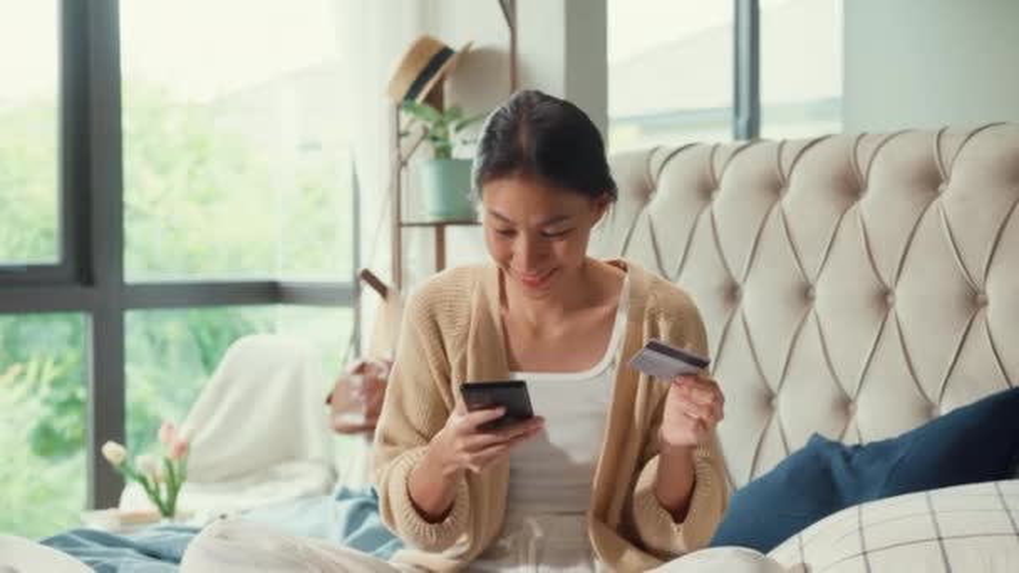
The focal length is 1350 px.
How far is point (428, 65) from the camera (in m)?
3.752
